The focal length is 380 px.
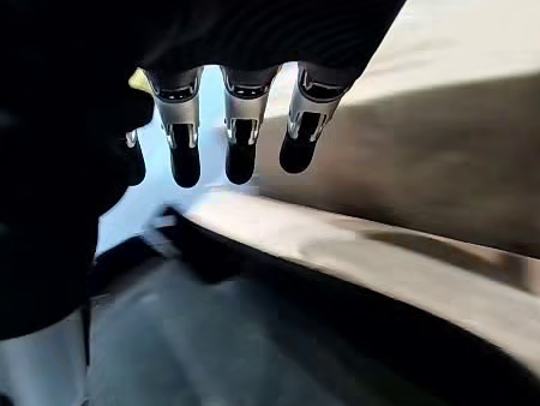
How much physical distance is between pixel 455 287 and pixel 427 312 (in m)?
0.017

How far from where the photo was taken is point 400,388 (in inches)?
5.64

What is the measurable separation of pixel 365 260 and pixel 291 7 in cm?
12.3

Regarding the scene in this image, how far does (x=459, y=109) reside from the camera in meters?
0.148

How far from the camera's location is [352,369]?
12.7 centimetres

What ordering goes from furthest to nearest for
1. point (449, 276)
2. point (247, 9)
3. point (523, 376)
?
point (449, 276), point (523, 376), point (247, 9)

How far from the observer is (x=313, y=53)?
0.282 feet

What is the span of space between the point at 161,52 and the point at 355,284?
0.399 ft

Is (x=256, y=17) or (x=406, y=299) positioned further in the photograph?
(x=406, y=299)

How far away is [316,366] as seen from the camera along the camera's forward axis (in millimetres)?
130

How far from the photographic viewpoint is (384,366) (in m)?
0.136

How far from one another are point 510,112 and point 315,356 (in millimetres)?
102

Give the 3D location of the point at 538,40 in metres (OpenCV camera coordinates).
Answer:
(0.081, -0.049, 0.132)

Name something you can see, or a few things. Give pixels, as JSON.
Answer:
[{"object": "cardboard box", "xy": [480, 138]}]

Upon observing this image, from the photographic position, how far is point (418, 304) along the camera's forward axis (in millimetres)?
144

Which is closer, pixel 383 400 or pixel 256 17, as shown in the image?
pixel 256 17

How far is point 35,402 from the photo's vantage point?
0.061 metres

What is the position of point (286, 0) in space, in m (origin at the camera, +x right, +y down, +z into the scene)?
(0.002, -0.033, 0.067)
